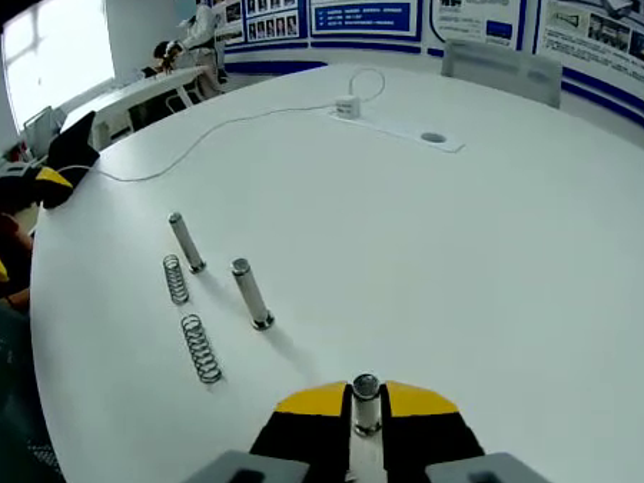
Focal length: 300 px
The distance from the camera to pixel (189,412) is 16 cm.
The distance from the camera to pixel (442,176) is 34 cm.
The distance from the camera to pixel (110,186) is 43 cm.
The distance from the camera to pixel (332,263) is 25 cm.
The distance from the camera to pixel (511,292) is 20 cm.
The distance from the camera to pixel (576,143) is 43 cm.
